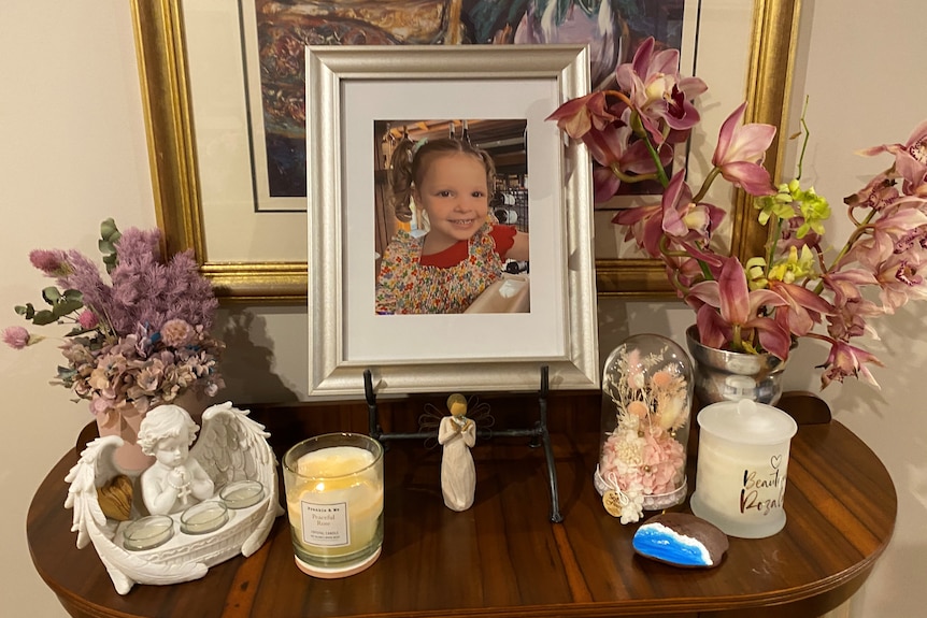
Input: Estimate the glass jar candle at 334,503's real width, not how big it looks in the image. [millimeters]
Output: 88
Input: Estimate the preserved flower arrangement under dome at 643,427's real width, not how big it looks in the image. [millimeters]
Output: 88
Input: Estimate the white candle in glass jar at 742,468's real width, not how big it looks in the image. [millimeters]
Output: 86
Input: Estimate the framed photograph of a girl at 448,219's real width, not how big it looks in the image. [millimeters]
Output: 297
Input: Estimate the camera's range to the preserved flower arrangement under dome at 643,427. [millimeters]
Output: 948
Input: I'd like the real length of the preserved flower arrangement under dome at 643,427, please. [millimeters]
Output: 192
